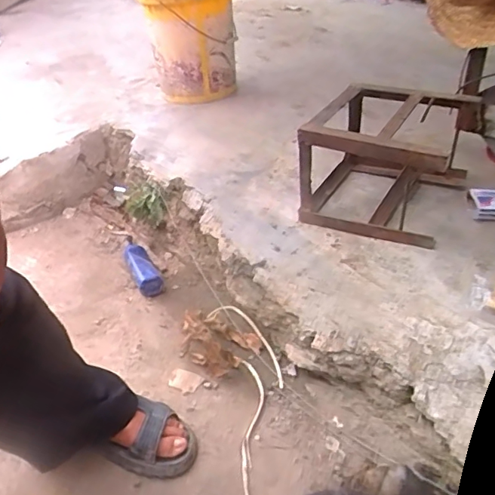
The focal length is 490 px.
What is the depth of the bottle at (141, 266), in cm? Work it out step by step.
Edges: (128, 243), (158, 295)
Real size ~ 15.6 cm
Size in pixels = sqrt((158 - 128)**2 + (295 - 243)**2) = 60 px
Depth = focal length * real size / size in pixels = 490 * 15.6 / 60 = 127.4 cm
